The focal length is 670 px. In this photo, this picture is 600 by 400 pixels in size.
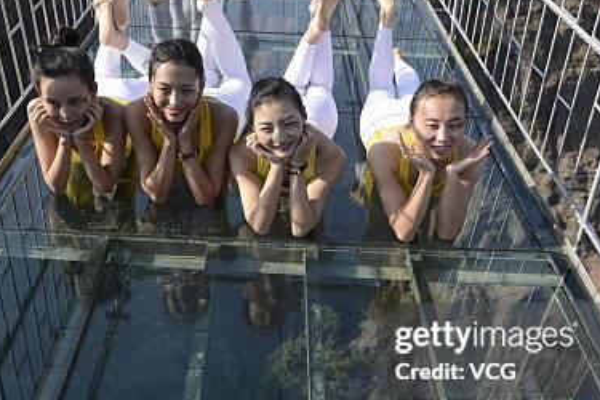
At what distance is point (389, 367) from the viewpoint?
81.1 inches

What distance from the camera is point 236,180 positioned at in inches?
105

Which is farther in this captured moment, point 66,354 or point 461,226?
point 461,226

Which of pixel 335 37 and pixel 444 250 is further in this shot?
pixel 335 37

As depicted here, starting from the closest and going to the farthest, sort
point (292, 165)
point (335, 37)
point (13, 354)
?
1. point (13, 354)
2. point (292, 165)
3. point (335, 37)

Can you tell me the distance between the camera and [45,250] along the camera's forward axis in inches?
95.8

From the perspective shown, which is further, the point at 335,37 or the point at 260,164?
the point at 335,37

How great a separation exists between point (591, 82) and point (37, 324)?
18.3 meters

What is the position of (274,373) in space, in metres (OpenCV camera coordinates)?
(-0.08, 0.53, 2.01)

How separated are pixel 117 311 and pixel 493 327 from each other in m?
1.26

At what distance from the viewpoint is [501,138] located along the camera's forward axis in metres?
3.29

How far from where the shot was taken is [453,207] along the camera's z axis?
2480 millimetres

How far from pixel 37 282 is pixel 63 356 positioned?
14.7 inches

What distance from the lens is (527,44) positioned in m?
3.46

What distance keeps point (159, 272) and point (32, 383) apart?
578mm

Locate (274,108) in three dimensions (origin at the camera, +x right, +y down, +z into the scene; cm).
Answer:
(-9, -30, 224)

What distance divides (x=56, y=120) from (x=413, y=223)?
135 cm

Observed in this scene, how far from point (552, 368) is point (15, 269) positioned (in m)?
1.85

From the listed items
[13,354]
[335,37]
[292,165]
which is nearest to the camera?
[13,354]

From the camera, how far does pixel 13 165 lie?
2913mm

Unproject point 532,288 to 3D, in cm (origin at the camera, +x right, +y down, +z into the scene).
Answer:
(84, 32, 243)

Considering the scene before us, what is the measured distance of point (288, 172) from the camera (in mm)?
2421

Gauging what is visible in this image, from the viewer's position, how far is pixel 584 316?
2.27 meters
